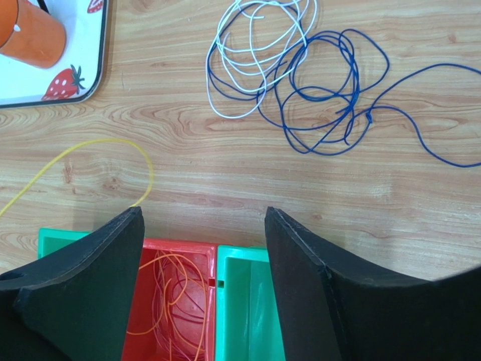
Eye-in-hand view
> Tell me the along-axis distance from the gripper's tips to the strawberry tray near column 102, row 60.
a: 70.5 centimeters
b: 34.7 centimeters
b
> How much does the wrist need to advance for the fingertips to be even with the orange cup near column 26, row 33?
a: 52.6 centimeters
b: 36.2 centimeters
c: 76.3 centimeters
b
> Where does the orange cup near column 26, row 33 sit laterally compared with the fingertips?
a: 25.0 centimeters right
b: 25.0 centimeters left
b
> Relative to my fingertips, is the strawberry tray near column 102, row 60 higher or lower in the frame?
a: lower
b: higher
b
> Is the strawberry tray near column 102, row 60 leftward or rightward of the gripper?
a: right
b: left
b
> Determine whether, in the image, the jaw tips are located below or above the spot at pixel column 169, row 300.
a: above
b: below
a
